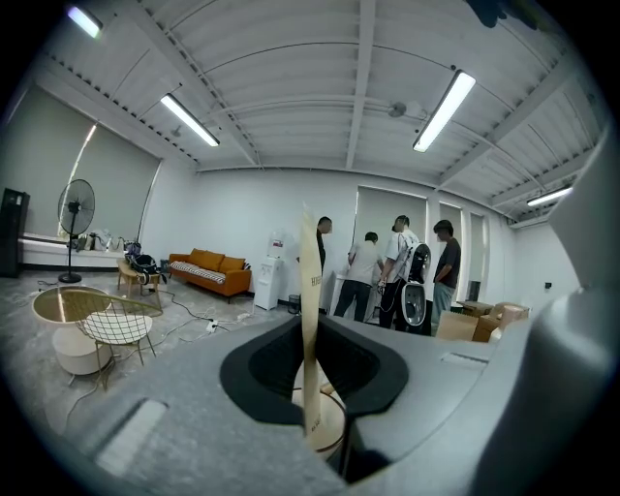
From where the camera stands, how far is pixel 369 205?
9.123ft

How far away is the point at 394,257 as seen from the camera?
4.916 ft

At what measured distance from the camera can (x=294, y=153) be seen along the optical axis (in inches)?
105.39

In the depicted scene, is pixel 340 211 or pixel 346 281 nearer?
pixel 346 281

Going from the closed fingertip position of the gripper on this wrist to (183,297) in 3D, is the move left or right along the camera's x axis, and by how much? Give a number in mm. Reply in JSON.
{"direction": "left", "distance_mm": 2035}

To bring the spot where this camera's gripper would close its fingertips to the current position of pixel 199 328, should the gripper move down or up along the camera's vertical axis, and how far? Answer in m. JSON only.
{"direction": "down", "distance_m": 0.876}

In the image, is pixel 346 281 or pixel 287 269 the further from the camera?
pixel 287 269

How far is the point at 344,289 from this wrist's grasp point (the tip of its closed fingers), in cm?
183.1

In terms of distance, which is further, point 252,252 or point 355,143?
point 252,252

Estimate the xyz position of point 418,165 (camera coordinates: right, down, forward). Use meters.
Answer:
(2.053, -1.541, 2.198)

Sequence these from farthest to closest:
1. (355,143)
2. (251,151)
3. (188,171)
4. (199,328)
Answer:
(188,171), (251,151), (355,143), (199,328)

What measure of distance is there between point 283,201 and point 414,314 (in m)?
2.839

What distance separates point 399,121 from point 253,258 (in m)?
3.356

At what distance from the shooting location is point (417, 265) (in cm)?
137.3

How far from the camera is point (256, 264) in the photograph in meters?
2.798

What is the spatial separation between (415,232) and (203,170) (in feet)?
17.915

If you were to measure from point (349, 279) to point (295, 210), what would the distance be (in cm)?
171.1

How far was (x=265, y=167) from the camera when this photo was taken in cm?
300.6

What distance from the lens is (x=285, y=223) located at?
9.307ft

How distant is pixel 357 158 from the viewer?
250.6 centimetres

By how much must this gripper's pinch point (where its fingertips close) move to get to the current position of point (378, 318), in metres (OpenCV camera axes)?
(1.035, 1.052, 1.873)

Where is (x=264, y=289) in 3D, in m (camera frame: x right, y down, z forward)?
(-0.746, 0.718, 2.318)

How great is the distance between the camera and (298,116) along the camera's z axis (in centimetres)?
173.8

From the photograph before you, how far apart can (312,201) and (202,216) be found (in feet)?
8.771

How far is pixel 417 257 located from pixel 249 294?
288.6 centimetres

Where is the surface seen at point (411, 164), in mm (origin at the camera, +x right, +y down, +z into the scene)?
(1922, -1557, 2238)

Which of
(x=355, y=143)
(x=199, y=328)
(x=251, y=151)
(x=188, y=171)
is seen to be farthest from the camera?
(x=188, y=171)
